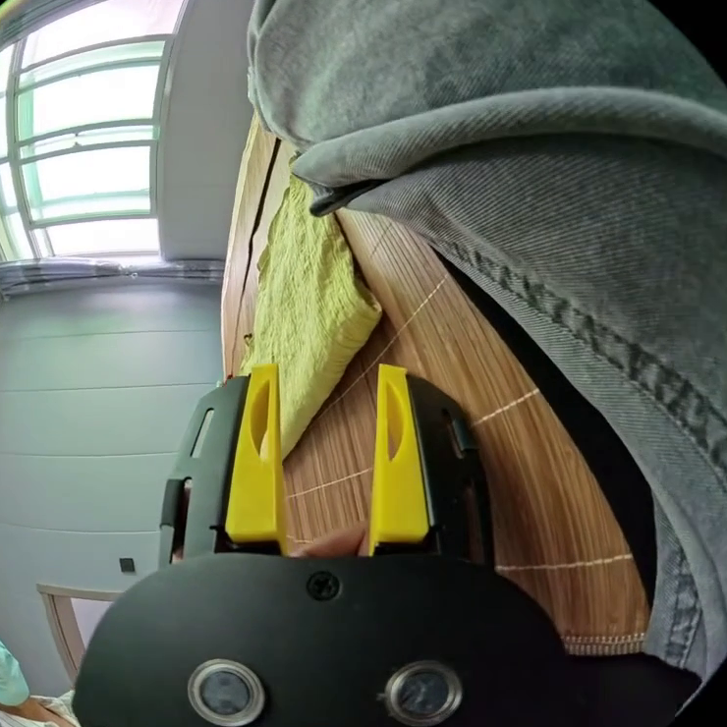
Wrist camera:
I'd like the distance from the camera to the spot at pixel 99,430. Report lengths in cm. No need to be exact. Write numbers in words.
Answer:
One hundred forty-one centimetres
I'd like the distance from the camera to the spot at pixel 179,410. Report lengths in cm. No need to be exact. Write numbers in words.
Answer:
One hundred eighty-two centimetres
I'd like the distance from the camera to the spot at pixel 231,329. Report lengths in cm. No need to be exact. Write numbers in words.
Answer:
One hundred seventeen centimetres
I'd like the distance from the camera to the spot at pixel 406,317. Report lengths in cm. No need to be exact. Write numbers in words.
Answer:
Seventeen centimetres
